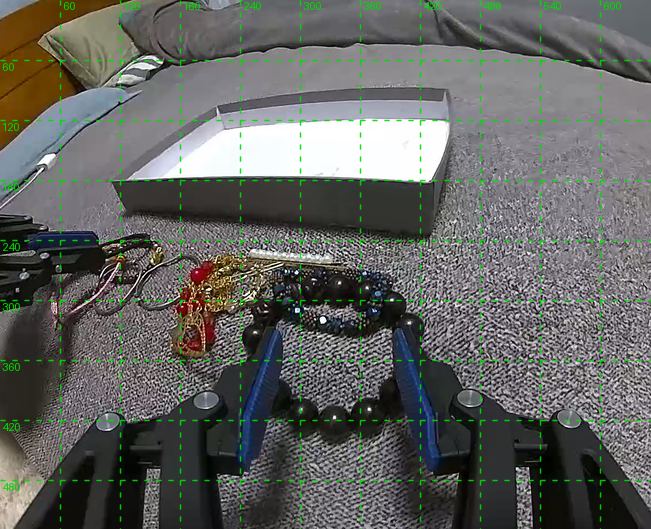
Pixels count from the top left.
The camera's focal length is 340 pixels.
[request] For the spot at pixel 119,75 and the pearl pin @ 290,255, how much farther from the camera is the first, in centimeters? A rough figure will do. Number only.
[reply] 69
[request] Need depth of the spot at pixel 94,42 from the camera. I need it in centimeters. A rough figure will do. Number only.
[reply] 82
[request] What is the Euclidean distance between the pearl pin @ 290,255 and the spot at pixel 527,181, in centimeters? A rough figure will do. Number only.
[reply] 18
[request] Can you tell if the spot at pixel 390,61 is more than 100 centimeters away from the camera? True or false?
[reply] false
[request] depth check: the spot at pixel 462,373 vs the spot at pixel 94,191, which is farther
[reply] spot at pixel 94,191
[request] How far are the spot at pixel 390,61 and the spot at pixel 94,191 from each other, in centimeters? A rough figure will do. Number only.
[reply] 53
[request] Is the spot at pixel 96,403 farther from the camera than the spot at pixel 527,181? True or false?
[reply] false
